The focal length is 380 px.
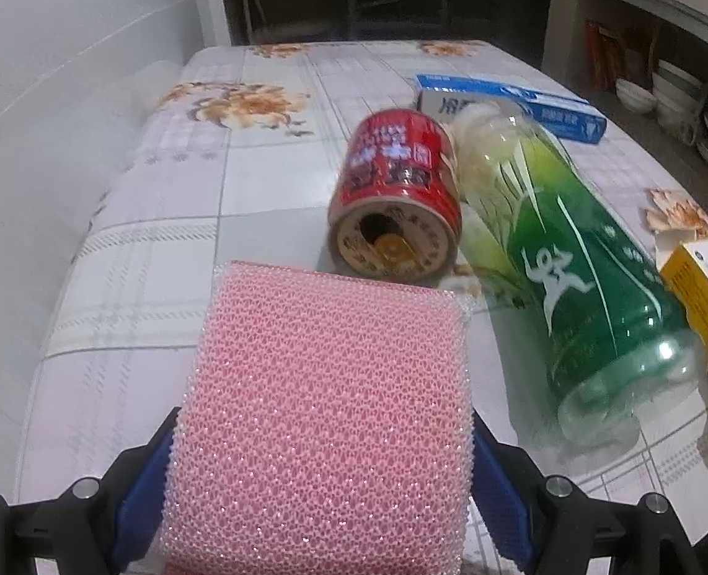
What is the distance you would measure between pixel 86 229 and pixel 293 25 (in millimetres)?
1413

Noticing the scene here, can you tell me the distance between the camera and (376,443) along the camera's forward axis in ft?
0.270

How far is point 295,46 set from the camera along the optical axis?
0.558 metres

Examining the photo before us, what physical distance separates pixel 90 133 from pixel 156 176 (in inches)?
3.62

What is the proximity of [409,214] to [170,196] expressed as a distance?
0.176 meters

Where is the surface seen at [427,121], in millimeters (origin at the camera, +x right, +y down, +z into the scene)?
(41, -91, 193)

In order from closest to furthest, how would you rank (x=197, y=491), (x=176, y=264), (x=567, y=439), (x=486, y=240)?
1. (x=197, y=491)
2. (x=567, y=439)
3. (x=176, y=264)
4. (x=486, y=240)

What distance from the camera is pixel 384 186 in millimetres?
153

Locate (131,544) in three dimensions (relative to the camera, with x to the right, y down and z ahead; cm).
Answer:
(-4.6, 5.3, 5.6)

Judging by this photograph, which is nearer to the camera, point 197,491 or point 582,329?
point 197,491

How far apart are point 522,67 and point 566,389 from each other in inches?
22.91

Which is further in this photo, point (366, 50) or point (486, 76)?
point (366, 50)

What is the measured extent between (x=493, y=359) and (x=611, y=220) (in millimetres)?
85

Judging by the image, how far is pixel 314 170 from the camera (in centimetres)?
26.8

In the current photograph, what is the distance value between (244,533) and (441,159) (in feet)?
0.556

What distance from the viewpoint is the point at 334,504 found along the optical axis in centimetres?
7.4

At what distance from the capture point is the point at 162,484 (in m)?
0.074

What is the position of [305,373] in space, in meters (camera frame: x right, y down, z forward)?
(-0.012, 0.021, 0.091)

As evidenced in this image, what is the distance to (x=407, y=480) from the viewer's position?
7.8 cm

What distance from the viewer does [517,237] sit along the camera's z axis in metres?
0.165

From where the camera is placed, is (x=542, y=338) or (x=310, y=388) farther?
(x=542, y=338)

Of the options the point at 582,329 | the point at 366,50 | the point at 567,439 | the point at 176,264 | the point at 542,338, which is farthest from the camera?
the point at 366,50

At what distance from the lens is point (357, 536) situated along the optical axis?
0.071 meters
